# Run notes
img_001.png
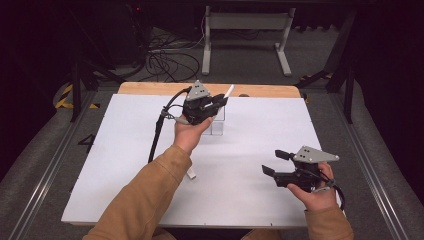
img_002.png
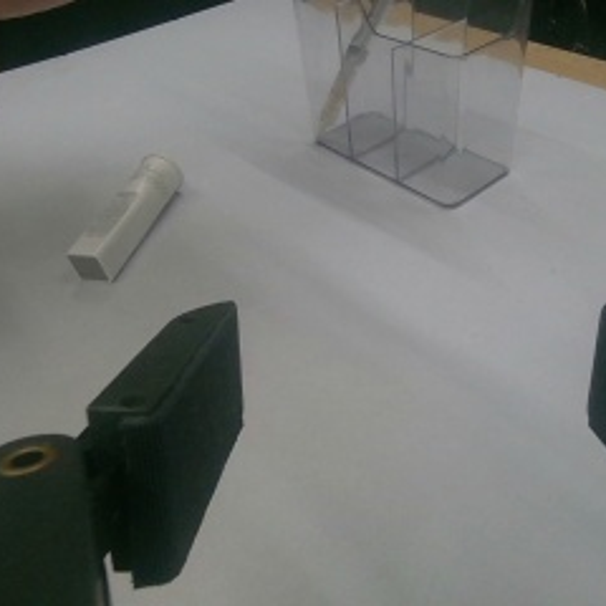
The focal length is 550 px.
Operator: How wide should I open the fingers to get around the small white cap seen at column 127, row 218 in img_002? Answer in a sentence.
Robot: Edge to edge, the small white cap seen at column 127, row 218 in img_002 spans 23 mm.
